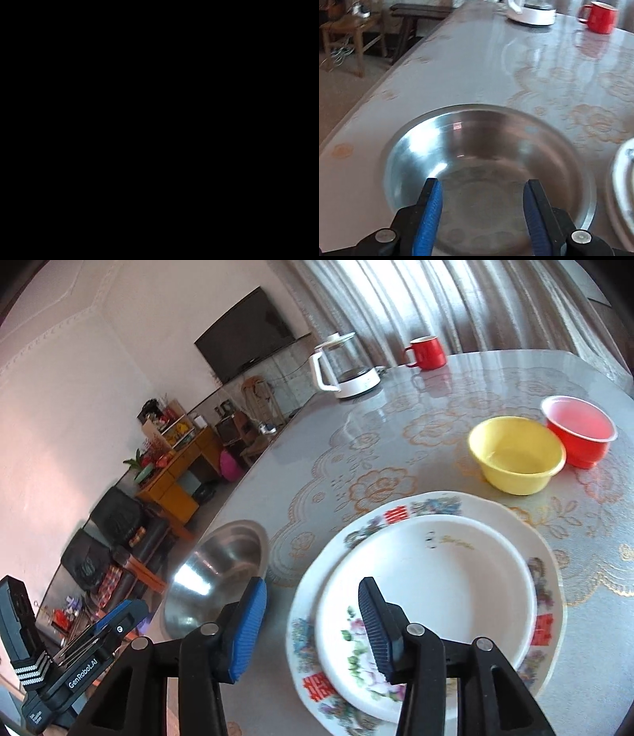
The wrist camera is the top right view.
- Find the distance between the white kettle seen at (x=532, y=0) and the table seen at (x=570, y=74). Measure in millimetres. Roughly is fine. Digits only.
= 283
- Is the white kettle seen at (x=532, y=0) nearer the camera than the large steel bowl seen at (x=487, y=155), or is it the reverse?
= large steel bowl
- Give me the depth of the table seen at (x=570, y=74). Measure in millimetres. Roughly is fine. Digits only.
= 454
- am i right that point (x=319, y=155) is further from camera than the red mug seen at (x=600, y=17)
Write 1 for yes and 0 for no.
= 0
- Tell me the distance between the camera and point (x=407, y=104). Measure in millimetres. Roughly is fine. Digits only.
= 341
- How far into the scene is point (x=523, y=100), counting from the camera? Measure in millimetres. Roughly is fine. Digits only.
= 369
- Could you check which is nearer to the camera, point (x=402, y=177) or point (x=483, y=55)?
= point (x=402, y=177)
- Estimate the true distance between the large steel bowl seen at (x=487, y=155) and point (x=319, y=155). Measure in millimetres. Roughly is fine. Digits only.
= 186
